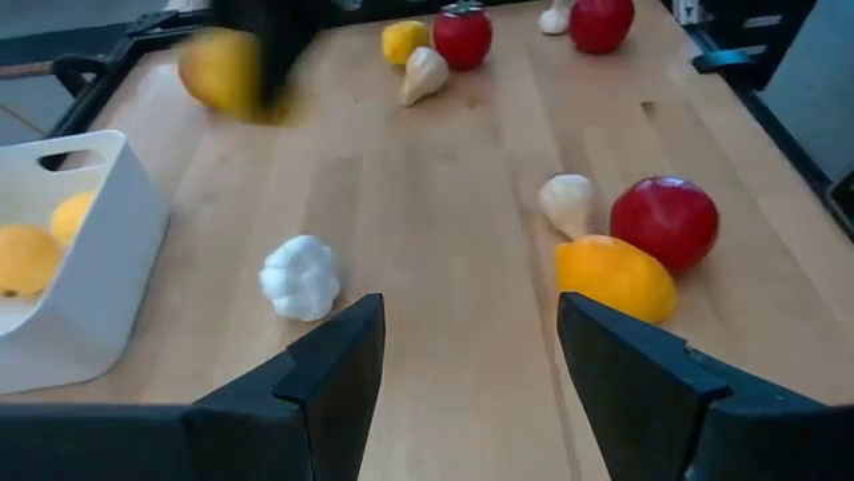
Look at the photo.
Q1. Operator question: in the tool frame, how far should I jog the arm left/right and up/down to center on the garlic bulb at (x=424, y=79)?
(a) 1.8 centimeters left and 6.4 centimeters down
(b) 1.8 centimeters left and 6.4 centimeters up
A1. (b) 1.8 centimeters left and 6.4 centimeters up

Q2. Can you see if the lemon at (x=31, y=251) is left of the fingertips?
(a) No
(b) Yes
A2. (b) Yes

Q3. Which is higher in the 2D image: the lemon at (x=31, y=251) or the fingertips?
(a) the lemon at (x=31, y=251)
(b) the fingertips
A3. (a) the lemon at (x=31, y=251)

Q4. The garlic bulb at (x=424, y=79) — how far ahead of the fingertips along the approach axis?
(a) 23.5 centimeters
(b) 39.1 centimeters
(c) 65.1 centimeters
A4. (b) 39.1 centimeters

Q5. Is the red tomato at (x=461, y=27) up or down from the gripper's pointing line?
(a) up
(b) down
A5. (a) up

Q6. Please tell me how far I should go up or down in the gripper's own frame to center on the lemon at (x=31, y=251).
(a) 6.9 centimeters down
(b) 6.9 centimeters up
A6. (a) 6.9 centimeters down

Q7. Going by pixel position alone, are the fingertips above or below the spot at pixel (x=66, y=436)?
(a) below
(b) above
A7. (b) above

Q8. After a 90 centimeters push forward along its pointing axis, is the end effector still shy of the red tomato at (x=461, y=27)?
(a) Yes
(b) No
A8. (b) No

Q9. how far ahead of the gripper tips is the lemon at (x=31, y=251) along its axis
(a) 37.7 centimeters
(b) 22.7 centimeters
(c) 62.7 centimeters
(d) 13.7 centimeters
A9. (b) 22.7 centimeters

